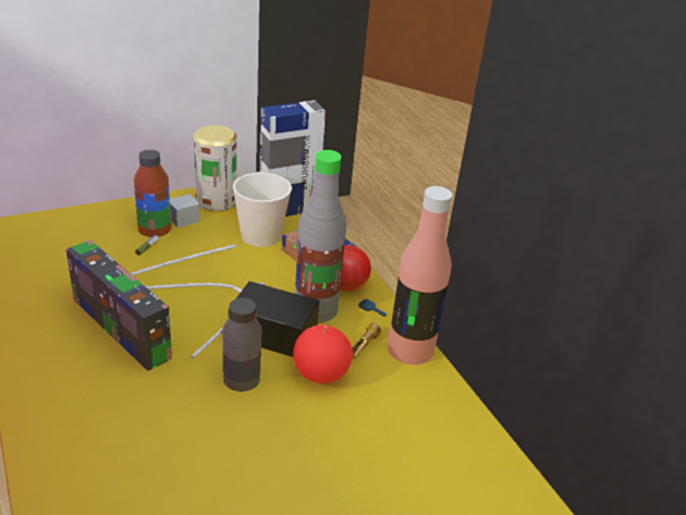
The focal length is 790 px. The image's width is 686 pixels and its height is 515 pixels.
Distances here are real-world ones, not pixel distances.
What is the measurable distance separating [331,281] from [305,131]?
0.919 feet

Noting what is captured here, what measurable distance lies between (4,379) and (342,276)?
17.45 inches

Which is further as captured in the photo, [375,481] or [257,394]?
[257,394]

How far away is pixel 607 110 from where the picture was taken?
3.850ft

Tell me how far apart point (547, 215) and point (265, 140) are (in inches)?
19.60

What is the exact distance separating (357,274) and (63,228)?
1.503 feet

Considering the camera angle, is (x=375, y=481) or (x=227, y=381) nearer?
(x=375, y=481)

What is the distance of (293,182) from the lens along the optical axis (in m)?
1.219

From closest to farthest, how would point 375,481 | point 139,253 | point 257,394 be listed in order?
point 375,481
point 257,394
point 139,253

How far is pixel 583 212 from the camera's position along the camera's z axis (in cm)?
125.8

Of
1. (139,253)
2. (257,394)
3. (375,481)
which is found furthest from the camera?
(139,253)

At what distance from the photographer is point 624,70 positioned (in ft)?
3.707

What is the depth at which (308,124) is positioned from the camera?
1.173 meters

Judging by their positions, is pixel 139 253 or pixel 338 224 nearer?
pixel 338 224

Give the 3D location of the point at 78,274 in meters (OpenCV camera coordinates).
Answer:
(-0.335, 0.022, 0.987)

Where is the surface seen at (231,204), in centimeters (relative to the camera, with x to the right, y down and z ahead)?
(-17.7, -8.5, 124.8)

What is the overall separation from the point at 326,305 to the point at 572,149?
0.502 metres

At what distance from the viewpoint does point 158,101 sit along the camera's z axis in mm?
1433

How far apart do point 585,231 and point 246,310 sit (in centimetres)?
63.4

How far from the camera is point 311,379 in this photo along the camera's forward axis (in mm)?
923

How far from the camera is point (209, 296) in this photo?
1067 mm

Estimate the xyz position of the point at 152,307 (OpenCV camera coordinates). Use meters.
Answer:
(-0.221, 0.058, 0.906)

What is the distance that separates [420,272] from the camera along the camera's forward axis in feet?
2.985
